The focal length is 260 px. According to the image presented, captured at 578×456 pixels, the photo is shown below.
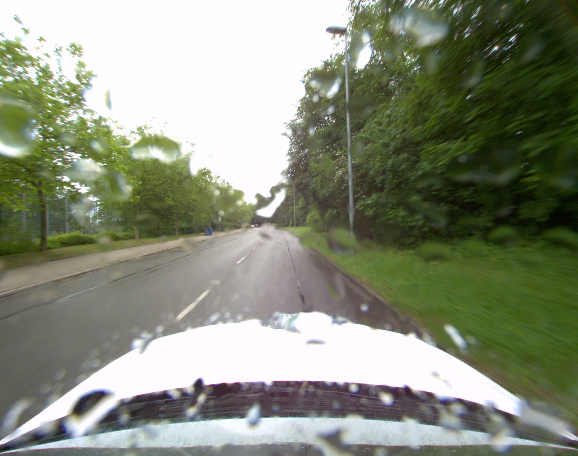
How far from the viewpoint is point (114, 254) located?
14126 millimetres

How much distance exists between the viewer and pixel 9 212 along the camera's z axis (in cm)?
1458

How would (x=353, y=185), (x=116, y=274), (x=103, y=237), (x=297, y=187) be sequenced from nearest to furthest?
(x=116, y=274)
(x=353, y=185)
(x=297, y=187)
(x=103, y=237)

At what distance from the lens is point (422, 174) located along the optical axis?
8.23 meters

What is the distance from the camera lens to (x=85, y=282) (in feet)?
24.0

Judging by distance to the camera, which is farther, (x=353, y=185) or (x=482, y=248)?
(x=353, y=185)

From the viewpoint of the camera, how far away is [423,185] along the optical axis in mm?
9413

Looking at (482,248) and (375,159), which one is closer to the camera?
(482,248)

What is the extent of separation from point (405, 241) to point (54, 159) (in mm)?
14528

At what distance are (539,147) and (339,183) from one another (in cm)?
798

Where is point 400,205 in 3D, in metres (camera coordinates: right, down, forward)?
(3.89, -0.77, 9.30)

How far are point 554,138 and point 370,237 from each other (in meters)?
10.3

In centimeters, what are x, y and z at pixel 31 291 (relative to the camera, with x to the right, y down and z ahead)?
(-671, 164, 655)

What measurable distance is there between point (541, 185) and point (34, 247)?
22311 mm

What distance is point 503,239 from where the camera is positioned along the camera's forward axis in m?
6.75

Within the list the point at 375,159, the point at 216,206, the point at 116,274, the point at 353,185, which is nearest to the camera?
the point at 116,274

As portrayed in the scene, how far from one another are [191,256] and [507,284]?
1154 cm

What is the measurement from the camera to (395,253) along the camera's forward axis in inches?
340

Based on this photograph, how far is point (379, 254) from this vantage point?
8374 mm

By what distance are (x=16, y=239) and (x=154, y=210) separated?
51.9 feet

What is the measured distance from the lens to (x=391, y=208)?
31.3 ft

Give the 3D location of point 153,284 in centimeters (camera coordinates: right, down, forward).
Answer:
(-354, 144, 666)

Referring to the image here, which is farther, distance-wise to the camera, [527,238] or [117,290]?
[527,238]
